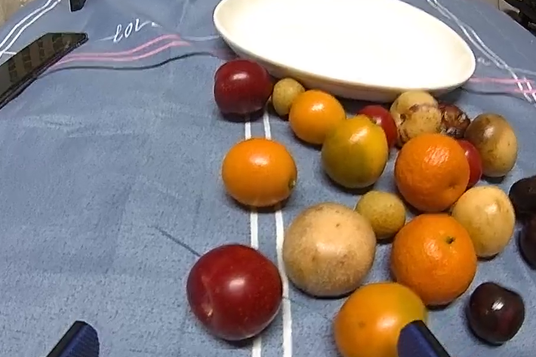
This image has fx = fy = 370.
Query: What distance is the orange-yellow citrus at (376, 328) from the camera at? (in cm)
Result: The camera is 12.6 cm from the orange-yellow citrus at (376, 328).
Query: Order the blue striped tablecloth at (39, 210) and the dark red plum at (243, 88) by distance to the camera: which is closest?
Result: The blue striped tablecloth is nearer.
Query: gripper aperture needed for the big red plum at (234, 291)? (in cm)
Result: Something like 3.7 cm.
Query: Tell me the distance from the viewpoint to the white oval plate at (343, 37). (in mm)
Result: The depth is 337 mm.
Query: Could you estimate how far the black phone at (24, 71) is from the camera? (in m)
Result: Somewhere near 0.301 m.
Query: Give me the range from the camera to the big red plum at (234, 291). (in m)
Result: Around 0.133 m.
